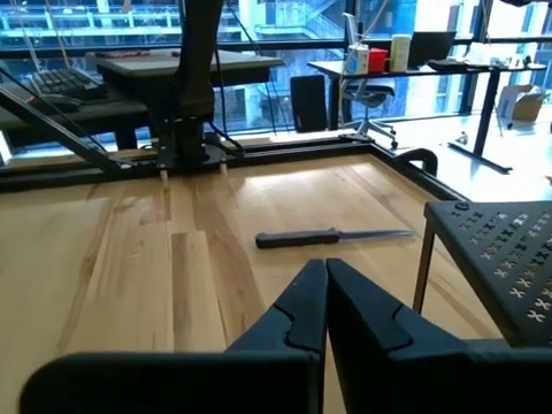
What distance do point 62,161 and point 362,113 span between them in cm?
329.9

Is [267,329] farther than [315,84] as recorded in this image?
No

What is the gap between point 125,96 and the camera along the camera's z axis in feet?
3.276

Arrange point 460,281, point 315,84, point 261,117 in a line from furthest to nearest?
1. point 261,117
2. point 315,84
3. point 460,281

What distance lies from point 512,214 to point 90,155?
0.638m

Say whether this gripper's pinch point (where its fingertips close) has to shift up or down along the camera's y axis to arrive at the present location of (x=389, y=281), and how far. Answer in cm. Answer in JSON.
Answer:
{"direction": "down", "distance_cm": 6.3}

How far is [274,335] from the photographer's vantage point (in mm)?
62

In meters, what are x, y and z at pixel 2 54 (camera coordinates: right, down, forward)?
(-2.193, -1.225, 3.087)

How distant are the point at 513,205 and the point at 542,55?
17.556 feet

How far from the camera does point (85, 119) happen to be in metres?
0.878

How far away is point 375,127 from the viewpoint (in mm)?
3645

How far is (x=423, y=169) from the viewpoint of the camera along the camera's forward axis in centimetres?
68.2

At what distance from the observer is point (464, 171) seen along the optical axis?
9.949 ft

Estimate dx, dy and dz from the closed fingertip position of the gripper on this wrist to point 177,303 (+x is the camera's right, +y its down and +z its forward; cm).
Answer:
(-11.6, 7.9, 27.6)

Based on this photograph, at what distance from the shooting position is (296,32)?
352.6cm

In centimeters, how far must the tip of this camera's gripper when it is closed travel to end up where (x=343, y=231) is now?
40.0

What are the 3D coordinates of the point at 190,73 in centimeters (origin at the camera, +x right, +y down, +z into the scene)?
(-13.4, -21.0, 59.3)

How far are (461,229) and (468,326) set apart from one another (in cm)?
15.8

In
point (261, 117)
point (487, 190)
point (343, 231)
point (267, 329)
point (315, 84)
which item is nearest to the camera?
point (267, 329)

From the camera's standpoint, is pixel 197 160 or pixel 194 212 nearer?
pixel 194 212

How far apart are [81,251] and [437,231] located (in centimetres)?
42.1

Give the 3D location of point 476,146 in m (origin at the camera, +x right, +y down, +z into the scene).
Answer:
(1.828, -0.549, 3.290)

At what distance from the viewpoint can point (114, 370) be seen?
0.115ft

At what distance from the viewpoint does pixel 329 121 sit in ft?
10.590

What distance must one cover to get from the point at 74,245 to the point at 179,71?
30.6cm

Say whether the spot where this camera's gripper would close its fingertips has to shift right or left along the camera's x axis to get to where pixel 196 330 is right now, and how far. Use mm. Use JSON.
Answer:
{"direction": "left", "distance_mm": 90}

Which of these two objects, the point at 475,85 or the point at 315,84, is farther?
the point at 475,85
